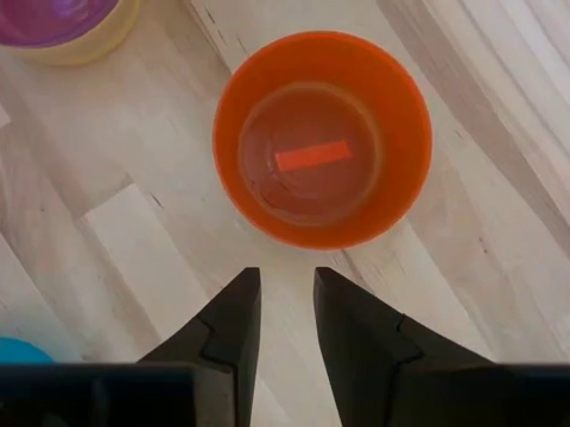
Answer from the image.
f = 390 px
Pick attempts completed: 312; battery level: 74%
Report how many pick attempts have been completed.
312 pick attempts have been completed.
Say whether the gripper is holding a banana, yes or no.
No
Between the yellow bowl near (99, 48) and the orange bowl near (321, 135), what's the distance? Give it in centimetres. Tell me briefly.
I get 15.6 centimetres.
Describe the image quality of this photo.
The photo is evenly lit but slightly soft, with little fine detail.
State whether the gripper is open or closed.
Open
